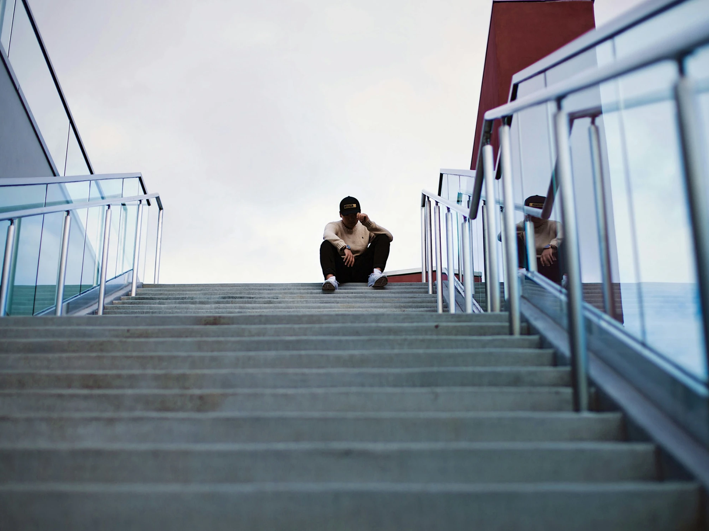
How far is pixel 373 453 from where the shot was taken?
1.28 m

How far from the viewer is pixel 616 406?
1.45 meters

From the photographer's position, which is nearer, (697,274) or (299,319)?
(697,274)

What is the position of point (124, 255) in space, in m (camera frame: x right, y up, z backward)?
(-1.89, 0.09, -4.68)

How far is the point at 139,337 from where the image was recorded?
2.26 meters

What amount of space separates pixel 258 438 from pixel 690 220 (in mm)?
1093

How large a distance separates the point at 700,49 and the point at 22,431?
5.97ft

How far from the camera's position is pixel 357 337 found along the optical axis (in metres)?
2.05

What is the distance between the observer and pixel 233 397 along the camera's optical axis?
1635 millimetres

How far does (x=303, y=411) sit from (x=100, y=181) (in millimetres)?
3781

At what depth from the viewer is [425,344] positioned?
79.8 inches

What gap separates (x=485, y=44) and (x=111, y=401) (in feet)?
42.0

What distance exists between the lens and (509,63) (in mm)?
7308

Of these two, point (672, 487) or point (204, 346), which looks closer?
point (672, 487)

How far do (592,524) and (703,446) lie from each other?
1.03 ft

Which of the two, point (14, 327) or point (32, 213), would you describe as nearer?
point (14, 327)

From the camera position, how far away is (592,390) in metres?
1.56

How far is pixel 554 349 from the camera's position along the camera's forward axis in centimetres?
187

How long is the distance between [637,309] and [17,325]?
242 cm

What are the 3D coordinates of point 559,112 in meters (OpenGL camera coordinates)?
(0.61, 0.45, -1.68)

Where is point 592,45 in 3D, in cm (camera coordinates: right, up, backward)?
(96, 89, -228)

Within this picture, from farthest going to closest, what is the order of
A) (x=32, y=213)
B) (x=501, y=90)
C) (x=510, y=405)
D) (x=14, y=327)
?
(x=501, y=90) > (x=32, y=213) > (x=14, y=327) > (x=510, y=405)

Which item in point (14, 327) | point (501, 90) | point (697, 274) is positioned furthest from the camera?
point (501, 90)
